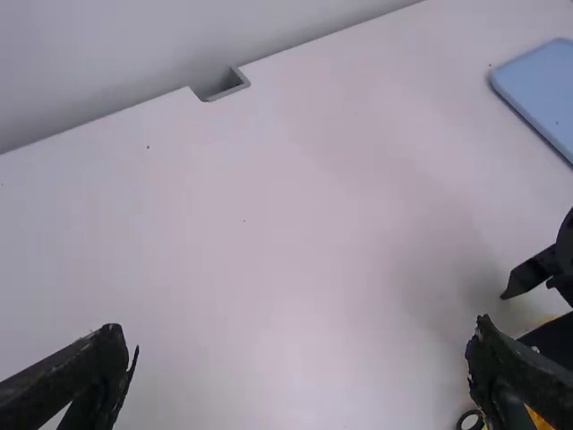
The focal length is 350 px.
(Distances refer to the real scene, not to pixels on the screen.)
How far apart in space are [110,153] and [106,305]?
14.6 cm

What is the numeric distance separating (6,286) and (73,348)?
256 millimetres

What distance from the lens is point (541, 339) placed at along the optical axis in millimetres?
254

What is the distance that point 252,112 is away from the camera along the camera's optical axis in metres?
0.397

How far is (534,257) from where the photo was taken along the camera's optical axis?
30.4 centimetres

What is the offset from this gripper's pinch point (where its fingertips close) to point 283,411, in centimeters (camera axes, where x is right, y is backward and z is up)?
(-0.9, -17.6, -11.6)

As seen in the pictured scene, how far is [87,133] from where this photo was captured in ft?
1.107

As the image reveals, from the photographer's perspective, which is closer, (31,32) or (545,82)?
(31,32)

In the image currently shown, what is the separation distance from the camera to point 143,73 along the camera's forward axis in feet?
1.200

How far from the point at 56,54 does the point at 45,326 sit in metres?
0.223

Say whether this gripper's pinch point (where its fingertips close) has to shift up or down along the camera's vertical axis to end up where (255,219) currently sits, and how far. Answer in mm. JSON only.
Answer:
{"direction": "up", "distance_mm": 33}

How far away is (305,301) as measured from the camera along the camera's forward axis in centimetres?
31.3

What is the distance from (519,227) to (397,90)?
0.764 ft

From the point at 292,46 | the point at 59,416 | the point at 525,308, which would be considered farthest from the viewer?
the point at 292,46

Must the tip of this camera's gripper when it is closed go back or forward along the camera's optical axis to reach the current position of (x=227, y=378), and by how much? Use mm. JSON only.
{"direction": "forward", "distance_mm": 177}

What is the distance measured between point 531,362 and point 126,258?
0.294m

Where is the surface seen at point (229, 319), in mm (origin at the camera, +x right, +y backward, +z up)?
(-54, -292, -84)

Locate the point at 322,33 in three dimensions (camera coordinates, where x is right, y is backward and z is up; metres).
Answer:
(0.043, -0.520, 0.277)

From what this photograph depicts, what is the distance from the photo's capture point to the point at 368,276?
13.33 inches

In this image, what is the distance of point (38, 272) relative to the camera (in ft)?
0.898

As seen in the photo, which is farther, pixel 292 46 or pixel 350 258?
pixel 292 46

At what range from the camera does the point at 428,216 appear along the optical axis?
38.8cm

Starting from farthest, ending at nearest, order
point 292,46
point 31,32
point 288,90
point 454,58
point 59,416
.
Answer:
1. point 454,58
2. point 292,46
3. point 288,90
4. point 31,32
5. point 59,416

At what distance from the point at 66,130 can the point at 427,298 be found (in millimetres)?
388

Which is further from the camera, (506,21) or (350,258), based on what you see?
(506,21)

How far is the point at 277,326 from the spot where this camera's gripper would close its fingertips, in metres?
0.212

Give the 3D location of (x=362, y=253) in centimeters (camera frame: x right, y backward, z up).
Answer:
(6.7, -34.8, -3.4)
